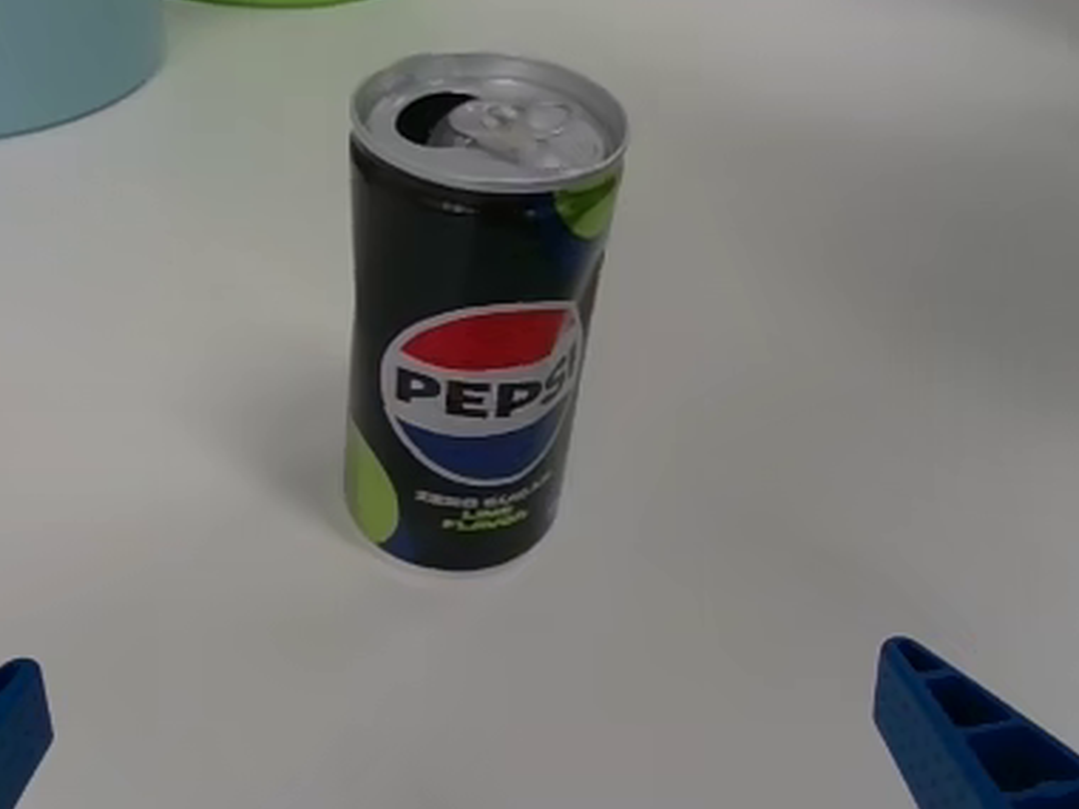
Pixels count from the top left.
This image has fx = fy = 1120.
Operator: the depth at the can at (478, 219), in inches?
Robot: roughly 7.6 inches
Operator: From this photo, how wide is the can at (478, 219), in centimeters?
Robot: roughly 4.7 centimeters
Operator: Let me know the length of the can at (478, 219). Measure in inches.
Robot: roughly 4.4 inches
